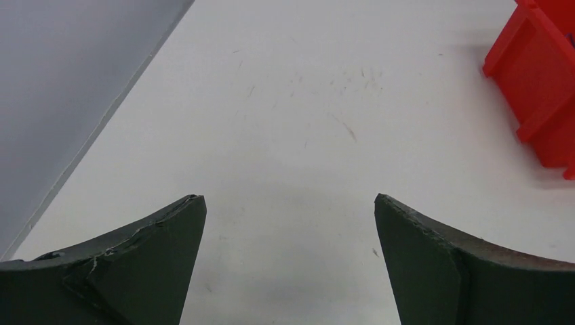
[request] How far from the tips of my gripper is the red bin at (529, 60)?
[reply] Approx. 27.6 cm
